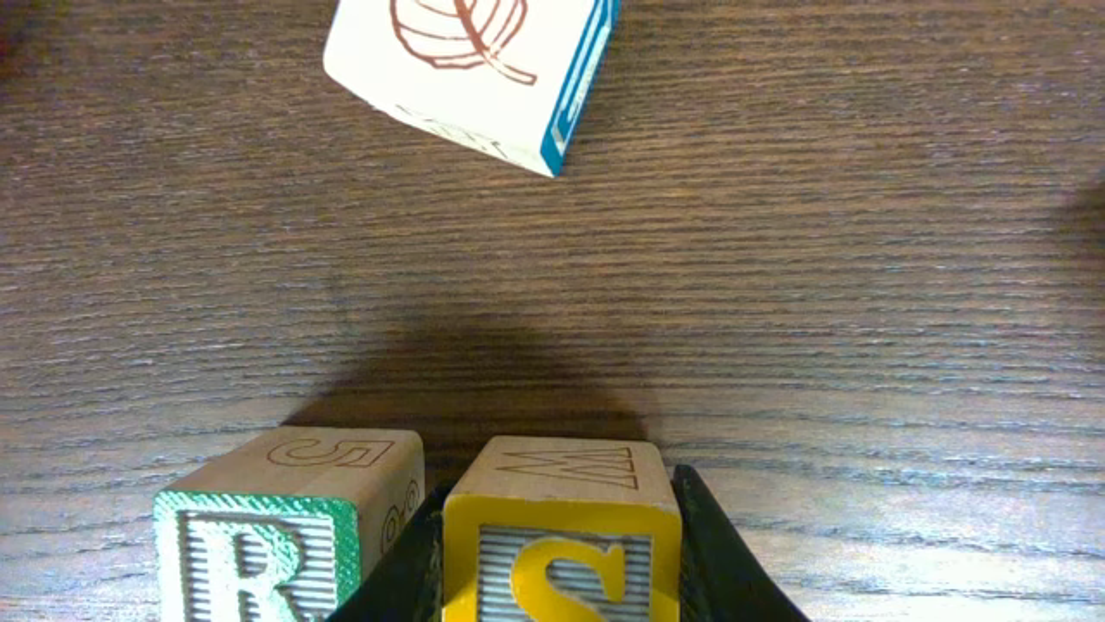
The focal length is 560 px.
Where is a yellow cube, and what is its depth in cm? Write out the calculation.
Location: (561, 508)
Endpoints: (444, 529), (681, 529)
Apparent span = 681 - 444 = 237 px
Real span ~ 3.1 cm
Depth = focal length * real span / apparent span = 560 * 3.1 / 237 = 7.3 cm
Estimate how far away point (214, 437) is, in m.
0.111
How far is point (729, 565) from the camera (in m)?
0.069
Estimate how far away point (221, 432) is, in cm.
11.1
